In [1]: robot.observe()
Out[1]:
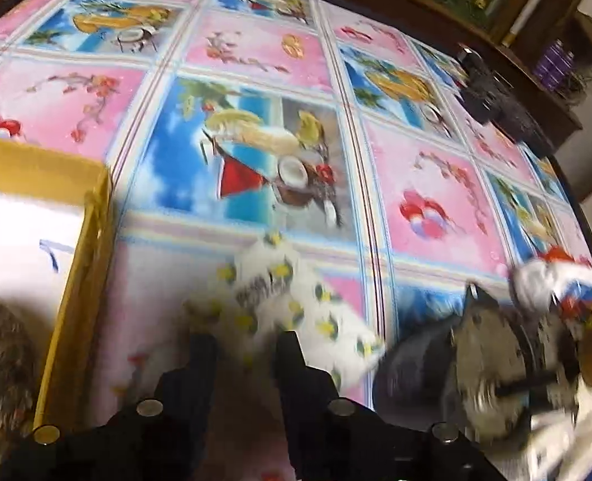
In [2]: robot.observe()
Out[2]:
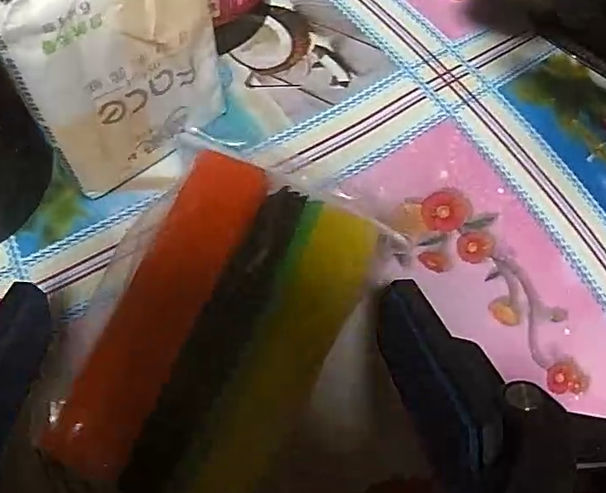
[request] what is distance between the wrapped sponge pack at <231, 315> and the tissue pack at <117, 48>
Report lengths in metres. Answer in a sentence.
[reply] Going straight from the wrapped sponge pack at <231, 315> to the tissue pack at <117, 48> covers 0.061 metres.
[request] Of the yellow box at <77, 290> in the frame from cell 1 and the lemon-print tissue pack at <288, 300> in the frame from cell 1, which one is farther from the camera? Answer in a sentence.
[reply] Given the lemon-print tissue pack at <288, 300> in the frame from cell 1 and the yellow box at <77, 290> in the frame from cell 1, the farther one from the lens is the lemon-print tissue pack.
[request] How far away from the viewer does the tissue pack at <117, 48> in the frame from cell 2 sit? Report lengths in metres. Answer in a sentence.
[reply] The depth of the tissue pack at <117, 48> in the frame from cell 2 is 0.101 metres.
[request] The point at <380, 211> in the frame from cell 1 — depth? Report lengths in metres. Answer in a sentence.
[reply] The camera is separated from the point at <380, 211> in the frame from cell 1 by 0.216 metres.
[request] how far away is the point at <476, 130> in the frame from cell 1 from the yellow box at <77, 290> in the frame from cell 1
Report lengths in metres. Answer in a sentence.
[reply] Going straight from the yellow box at <77, 290> in the frame from cell 1 to the point at <476, 130> in the frame from cell 1 covers 0.418 metres.
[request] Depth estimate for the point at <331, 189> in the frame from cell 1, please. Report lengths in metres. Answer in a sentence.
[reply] Along the camera's viewing axis, the point at <331, 189> in the frame from cell 1 is 0.210 metres out.
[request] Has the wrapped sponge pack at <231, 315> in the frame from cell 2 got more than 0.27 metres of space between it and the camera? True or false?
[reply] false
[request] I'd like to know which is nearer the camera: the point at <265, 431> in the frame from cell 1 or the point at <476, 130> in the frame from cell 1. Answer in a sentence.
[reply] Measured from the camera, the closer of the point at <265, 431> in the frame from cell 1 and the point at <476, 130> in the frame from cell 1 is the point at <265, 431> in the frame from cell 1.
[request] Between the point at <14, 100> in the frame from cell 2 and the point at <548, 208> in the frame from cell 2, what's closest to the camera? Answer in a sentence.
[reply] Between the point at <548, 208> in the frame from cell 2 and the point at <14, 100> in the frame from cell 2, the nearer to the camera turns out to be the point at <14, 100> in the frame from cell 2.
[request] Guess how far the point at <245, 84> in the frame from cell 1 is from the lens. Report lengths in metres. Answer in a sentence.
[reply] Measured from the camera, the point at <245, 84> in the frame from cell 1 is 0.240 metres away.
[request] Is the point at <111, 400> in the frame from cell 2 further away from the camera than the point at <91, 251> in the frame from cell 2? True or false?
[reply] false
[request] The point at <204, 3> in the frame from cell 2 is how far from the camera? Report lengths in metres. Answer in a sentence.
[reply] As far as I can tell, the point at <204, 3> in the frame from cell 2 is 0.111 metres from the camera.
